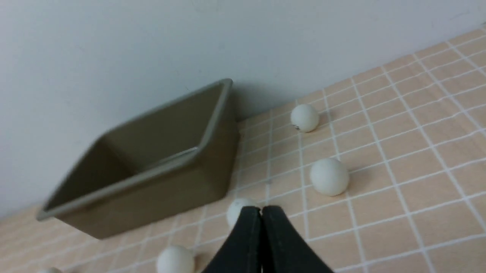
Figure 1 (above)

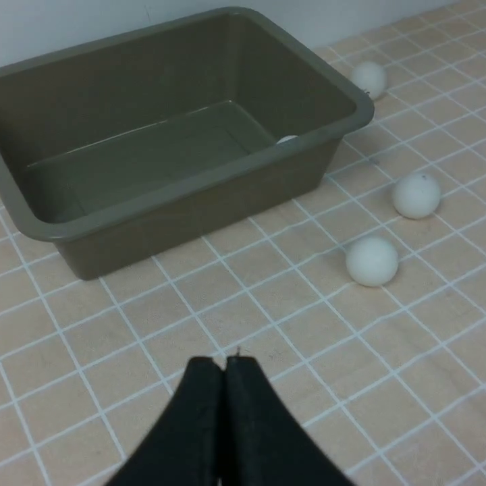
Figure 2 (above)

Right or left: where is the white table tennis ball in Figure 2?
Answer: right
